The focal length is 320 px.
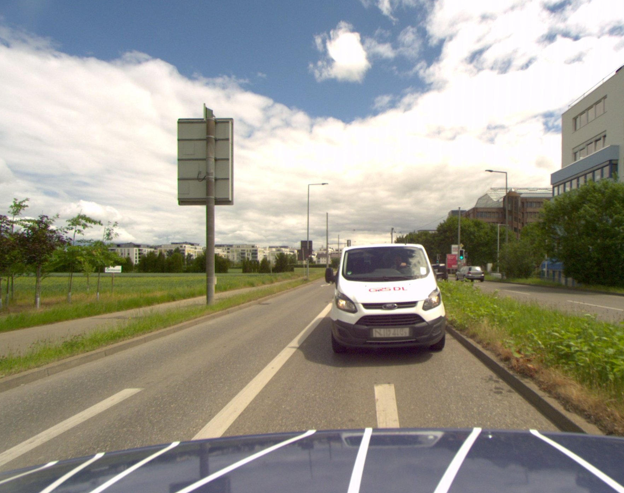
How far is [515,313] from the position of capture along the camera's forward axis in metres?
6.29

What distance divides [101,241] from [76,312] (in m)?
6.78

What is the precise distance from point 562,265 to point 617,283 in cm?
312

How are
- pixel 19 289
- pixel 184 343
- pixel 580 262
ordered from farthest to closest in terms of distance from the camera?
1. pixel 19 289
2. pixel 580 262
3. pixel 184 343

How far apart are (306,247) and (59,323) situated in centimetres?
2253

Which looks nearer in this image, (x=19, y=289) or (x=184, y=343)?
(x=184, y=343)

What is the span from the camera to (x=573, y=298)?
12603mm

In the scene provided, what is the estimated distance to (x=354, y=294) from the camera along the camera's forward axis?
510cm

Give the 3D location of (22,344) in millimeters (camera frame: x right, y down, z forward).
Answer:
(-8285, 2931, 11012)

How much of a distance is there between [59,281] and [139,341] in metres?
39.4

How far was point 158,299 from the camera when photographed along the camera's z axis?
68.6 ft

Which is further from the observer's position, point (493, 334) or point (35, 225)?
point (35, 225)

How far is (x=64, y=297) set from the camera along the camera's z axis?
24.8 meters

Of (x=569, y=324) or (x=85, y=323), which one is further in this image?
(x=85, y=323)

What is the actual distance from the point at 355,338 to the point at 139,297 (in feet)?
72.9

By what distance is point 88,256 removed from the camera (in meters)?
22.0

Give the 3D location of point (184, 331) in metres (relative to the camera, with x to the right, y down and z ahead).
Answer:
(-3.12, 2.20, 8.80)

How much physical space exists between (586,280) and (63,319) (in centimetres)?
2510

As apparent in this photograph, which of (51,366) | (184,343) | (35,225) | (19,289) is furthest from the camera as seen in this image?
(19,289)

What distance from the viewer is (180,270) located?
76.7m

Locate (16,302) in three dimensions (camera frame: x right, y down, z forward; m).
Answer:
(-18.89, 3.85, 24.88)

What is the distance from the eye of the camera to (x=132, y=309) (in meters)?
18.5

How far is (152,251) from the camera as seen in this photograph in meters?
78.2
